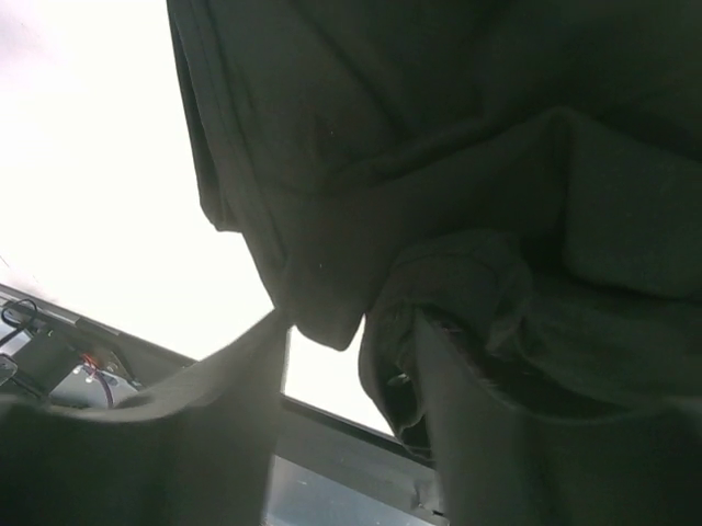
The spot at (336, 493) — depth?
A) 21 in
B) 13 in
A
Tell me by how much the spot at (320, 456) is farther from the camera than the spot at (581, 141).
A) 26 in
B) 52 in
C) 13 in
C
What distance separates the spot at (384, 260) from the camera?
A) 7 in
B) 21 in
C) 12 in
A
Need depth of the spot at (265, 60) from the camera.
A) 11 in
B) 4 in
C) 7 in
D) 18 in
C
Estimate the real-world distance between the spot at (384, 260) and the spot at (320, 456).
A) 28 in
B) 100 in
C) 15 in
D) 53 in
C
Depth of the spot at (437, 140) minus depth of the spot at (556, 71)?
1 in
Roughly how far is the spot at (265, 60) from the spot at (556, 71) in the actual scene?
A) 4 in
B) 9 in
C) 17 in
A
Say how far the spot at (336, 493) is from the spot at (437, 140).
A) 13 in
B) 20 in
B
